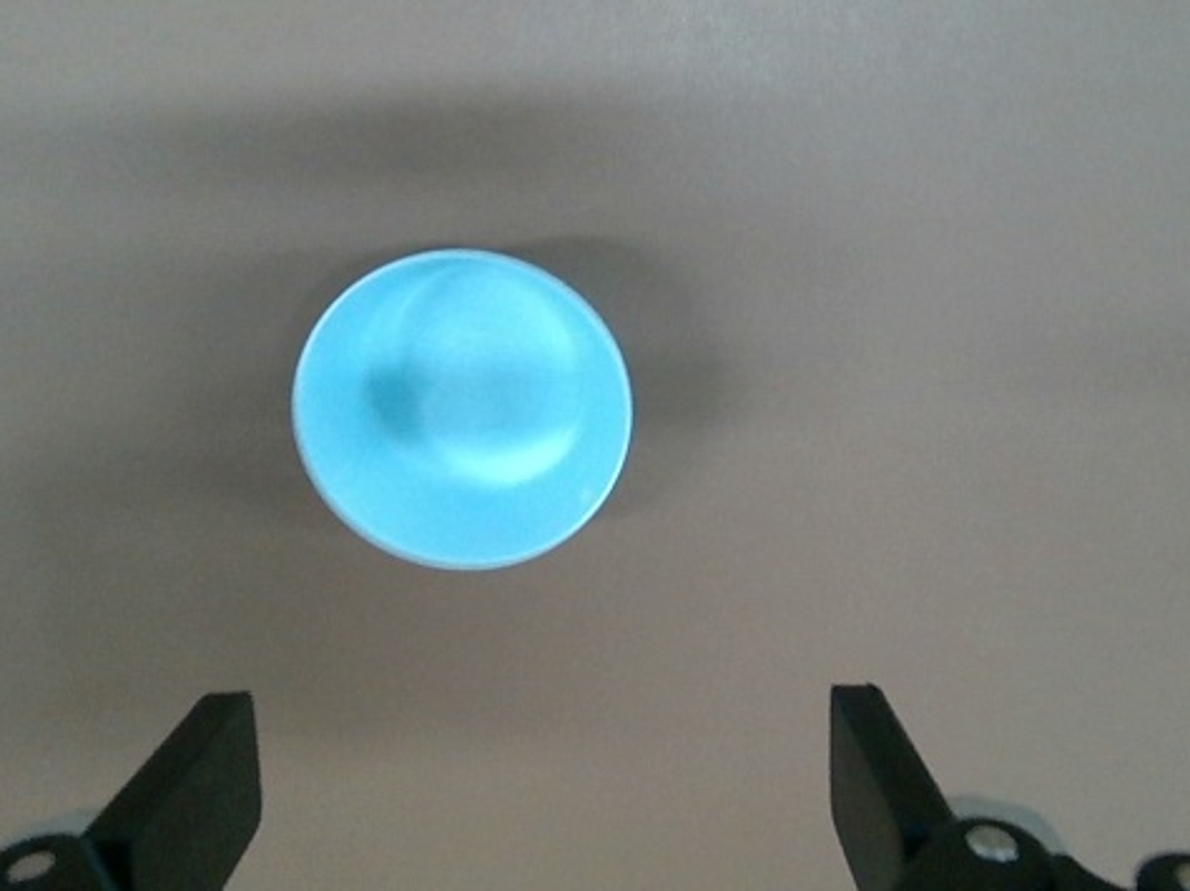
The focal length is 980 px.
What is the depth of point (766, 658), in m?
0.427
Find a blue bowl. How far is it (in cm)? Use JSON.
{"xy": [460, 400], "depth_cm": 39.2}
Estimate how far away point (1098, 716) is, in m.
0.436
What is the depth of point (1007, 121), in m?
0.363
